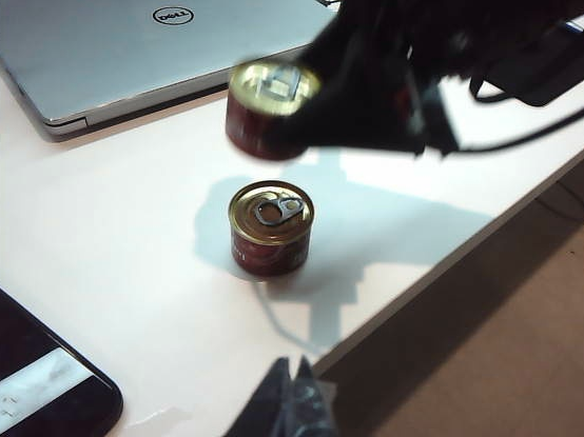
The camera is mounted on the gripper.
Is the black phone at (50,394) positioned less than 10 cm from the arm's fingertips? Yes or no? No
